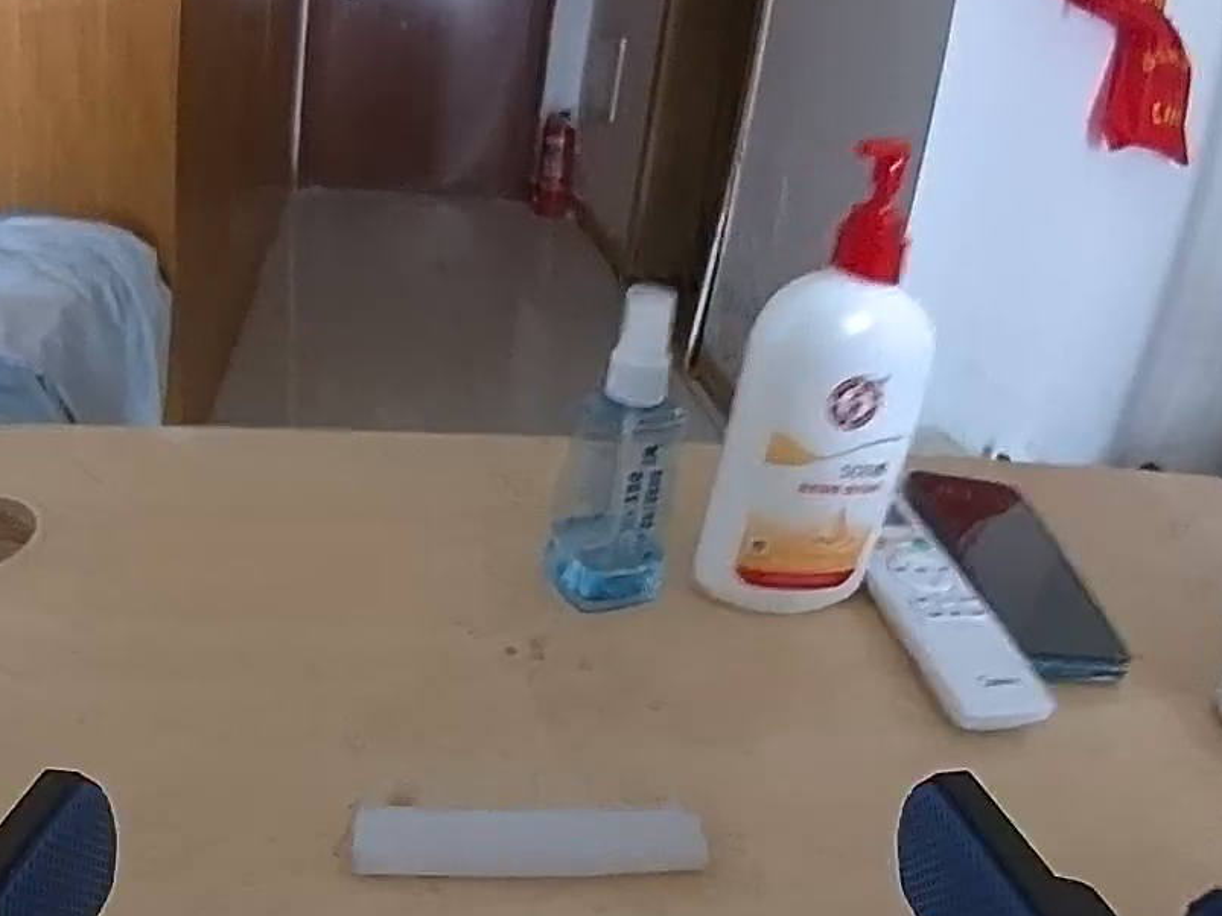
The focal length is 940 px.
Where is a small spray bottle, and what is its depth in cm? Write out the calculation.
Location: (629, 431)
Edge pixels: (573, 441), (675, 456)
Size in pixels = √((675 - 573)² + (456 - 441)²) = 103 px
Real size ≈ 3.9 cm
Distance from the camera = focal length × real size / size in pixels = 940 × 3.9 / 103 = 35.6 cm
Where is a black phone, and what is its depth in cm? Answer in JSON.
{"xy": [1009, 554], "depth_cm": 42.6}
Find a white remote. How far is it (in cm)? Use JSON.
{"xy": [967, 658], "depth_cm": 34.2}
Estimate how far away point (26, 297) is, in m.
1.188
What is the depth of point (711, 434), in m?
2.218
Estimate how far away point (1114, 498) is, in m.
0.528
